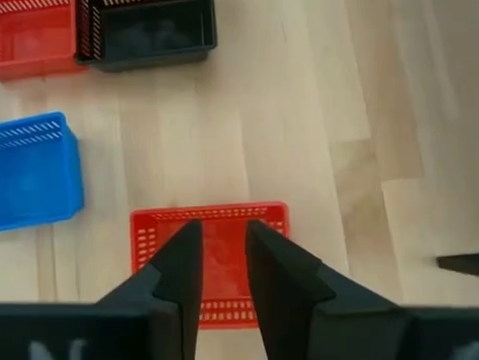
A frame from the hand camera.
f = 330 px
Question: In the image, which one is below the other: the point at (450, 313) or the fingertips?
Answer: The point at (450, 313)

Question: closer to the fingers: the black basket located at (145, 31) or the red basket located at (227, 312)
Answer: The red basket

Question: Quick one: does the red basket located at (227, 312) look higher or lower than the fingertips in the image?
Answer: Lower

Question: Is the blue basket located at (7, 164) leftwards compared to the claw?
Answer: Yes

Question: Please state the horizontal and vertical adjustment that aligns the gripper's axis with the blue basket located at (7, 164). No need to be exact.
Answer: Left by 0.24 m, down by 0.07 m

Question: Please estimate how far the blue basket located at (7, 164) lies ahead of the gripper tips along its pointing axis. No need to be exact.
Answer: Approximately 0.28 m

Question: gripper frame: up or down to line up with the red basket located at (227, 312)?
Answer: Down

